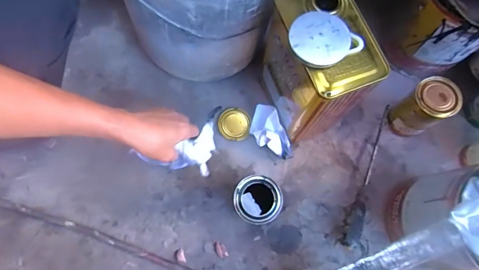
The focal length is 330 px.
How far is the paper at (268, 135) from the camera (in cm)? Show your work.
Edges: (260, 104), (283, 158)
Actual size across the line of sight ≈ 11.3 cm
Size in pixels = √((283 − 260)² + (158 − 104)²) = 59 px
Depth = focal length × actual size / size in pixels = 330 × 11.3 / 59 = 63.2 cm
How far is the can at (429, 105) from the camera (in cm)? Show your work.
Edges: (388, 124), (459, 87)
Actual size across the line of sight ≈ 14.7 cm
Size in pixels = √((459 − 388)² + (124 − 87)²) = 80 px
Depth = focal length × actual size / size in pixels = 330 × 14.7 / 80 = 60.6 cm
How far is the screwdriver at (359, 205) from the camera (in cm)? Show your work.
Edges: (385, 106), (355, 246)
Actual size across the line of sight ≈ 27.6 cm
Size in pixels = √((385 − 355)² + (246 − 106)²) = 143 px
Depth = focal length × actual size / size in pixels = 330 × 27.6 / 143 = 63.7 cm
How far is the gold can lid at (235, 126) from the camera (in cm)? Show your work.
Edges: (216, 123), (250, 123)
Actual size across the line of sight ≈ 6.7 cm
Size in pixels = 250 − 216 = 34 px
Depth = focal length × actual size / size in pixels = 330 × 6.7 / 34 = 65.0 cm
